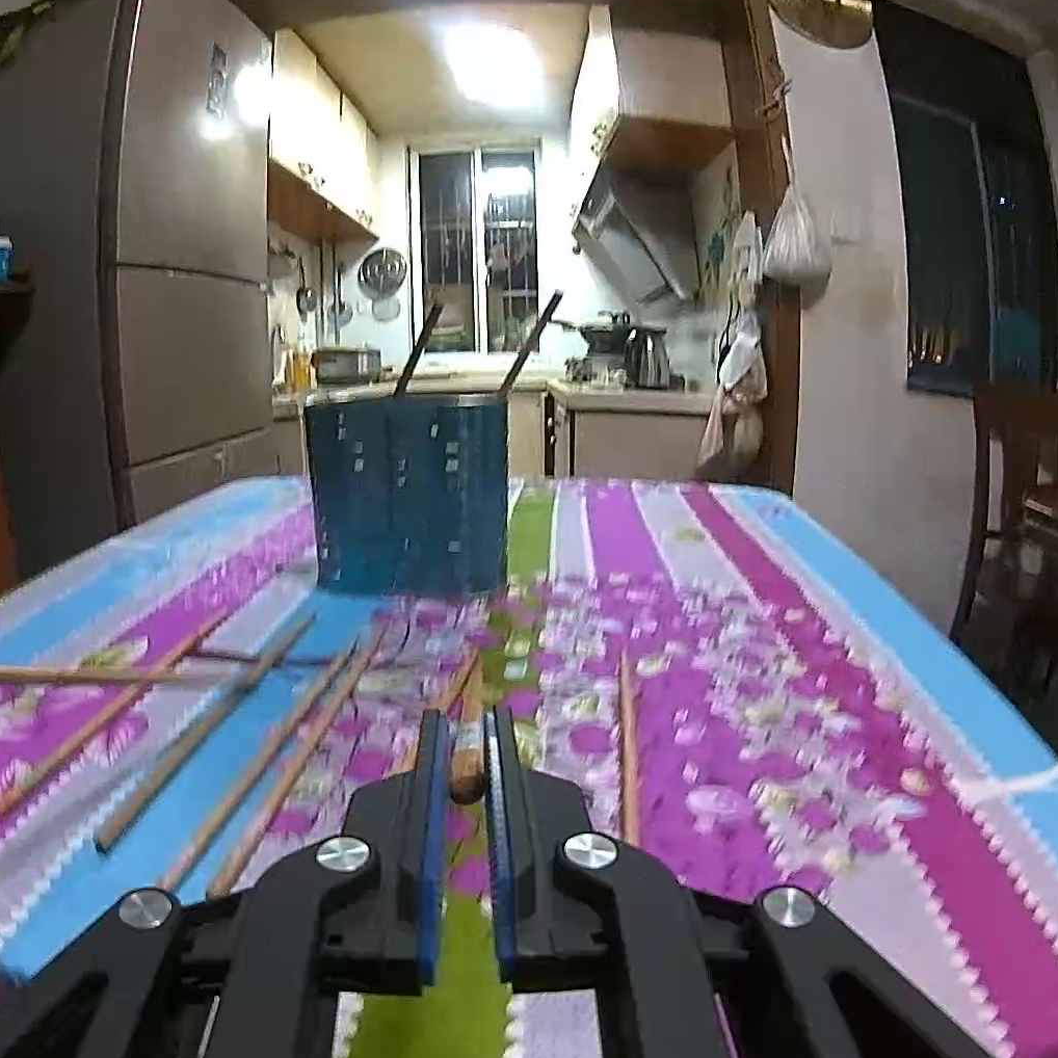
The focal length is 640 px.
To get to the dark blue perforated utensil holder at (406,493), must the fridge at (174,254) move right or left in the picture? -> right
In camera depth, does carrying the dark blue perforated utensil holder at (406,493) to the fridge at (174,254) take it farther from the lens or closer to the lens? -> farther
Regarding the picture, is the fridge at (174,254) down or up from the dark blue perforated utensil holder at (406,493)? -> up
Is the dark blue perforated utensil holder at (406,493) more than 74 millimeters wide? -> yes
